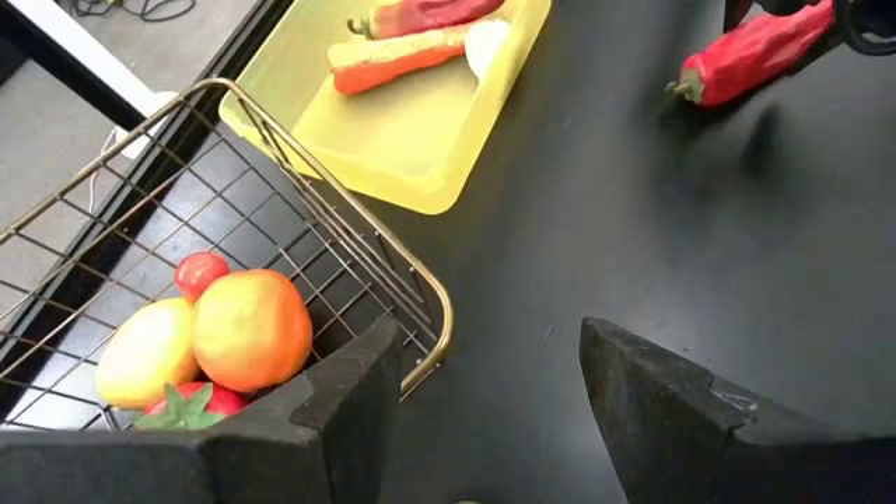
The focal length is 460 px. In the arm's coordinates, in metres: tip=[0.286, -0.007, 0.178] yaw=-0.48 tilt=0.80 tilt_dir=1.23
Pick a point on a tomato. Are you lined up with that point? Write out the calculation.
Tomato: at (203, 268)
Spot straight below the gripper: (514, 416)
Gap right in the picture ~ -0.199 m
Gap up in the picture ~ 0.092 m
Picture right, in the arm's axes = (cos(yaw), sin(yaw)) = (cos(-0.48), sin(-0.48)) = (0.887, -0.462)
Picture up, in the arm's axes = (-sin(yaw), cos(yaw)) = (0.462, 0.887)
Move = gap right * picture right + gap up * picture up = -0.199 * (0.887, -0.462) + 0.092 * (0.462, 0.887) = (-0.134, 0.174) m
New position = tip + move = (0.286, -0.007) + (-0.134, 0.174) = (0.152, 0.167) m
Length of the move = sqrt((-0.134)**2 + 0.174**2) = 0.220 m
Lined up (within 0.02 m)? 0.220 >= 0.02, so no
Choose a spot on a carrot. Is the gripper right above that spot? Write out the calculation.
Carrot: at (368, 62)
Spot straight below the gripper: (514, 416)
Gap right in the picture ~ -0.102 m
Gap up in the picture ~ 0.277 m
Picture right, in the arm's axes = (cos(yaw), sin(yaw)) = (cos(-0.48), sin(-0.48)) = (0.887, -0.462)
Picture up, in the arm's axes = (-sin(yaw), cos(yaw)) = (0.462, 0.887)
Move = gap right * picture right + gap up * picture up = -0.102 * (0.887, -0.462) + 0.277 * (0.462, 0.887) = (0.038, 0.293) m
New position = tip + move = (0.286, -0.007) + (0.038, 0.293) = (0.324, 0.286) m
Length of the move = sqrt(0.038**2 + 0.293**2) = 0.295 m
Lined up (within 0.02 m)? 0.295 >= 0.02, so no
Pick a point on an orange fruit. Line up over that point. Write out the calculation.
Orange fruit: at (254, 322)
Spot straight below the gripper: (514, 416)
Gap right in the picture ~ -0.146 m
Gap up in the picture ~ 0.048 m
Picture right, in the arm's axes = (cos(yaw), sin(yaw)) = (cos(-0.48), sin(-0.48)) = (0.887, -0.462)
Picture up, in the arm's axes = (-sin(yaw), cos(yaw)) = (0.462, 0.887)
Move = gap right * picture right + gap up * picture up = -0.146 * (0.887, -0.462) + 0.048 * (0.462, 0.887) = (-0.107, 0.110) m
New position = tip + move = (0.286, -0.007) + (-0.107, 0.110) = (0.179, 0.103) m
Length of the move = sqrt((-0.107)**2 + 0.110**2) = 0.153 m
Already lined up (within 0.02 m)? 0.153 >= 0.02, so no
